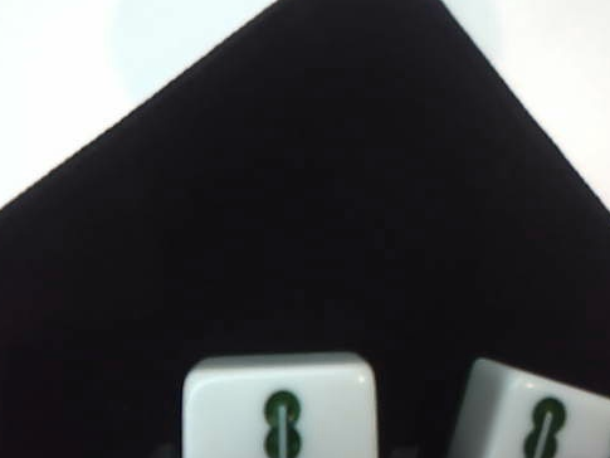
| viewer distance to point 22,63 (inches) | 4.8 |
| camera-to-point 349,213 distance (inches) | 4.7 |
| point 13,252 depth from viewpoint (inches) | 4.5 |
| point 18,454–point 375,108 distance (inches) | 3.9 |
